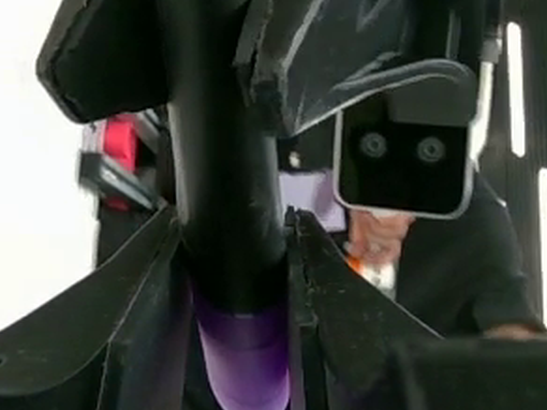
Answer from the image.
Operator: Pick the nearer of point (x=141, y=133) and point (x=192, y=182).
Robot: point (x=192, y=182)
Operator: whether point (x=521, y=102) is farther from the viewer than point (x=358, y=163)
Robot: Yep
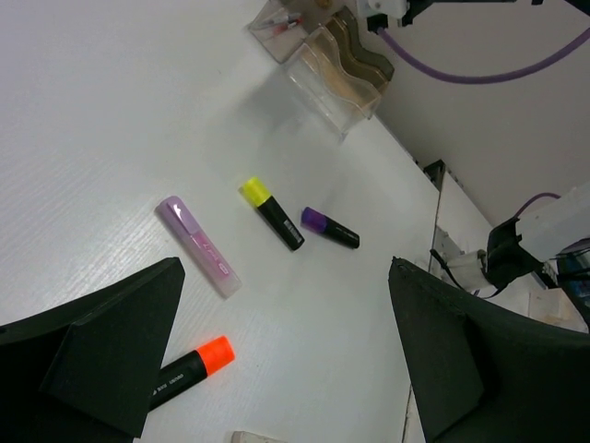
Operator: Pick the nearer of point (x=174, y=401) and point (x=429, y=171).
Robot: point (x=174, y=401)
Operator: whether point (x=484, y=75) is farther from the viewer than point (x=84, y=189)
Robot: Yep
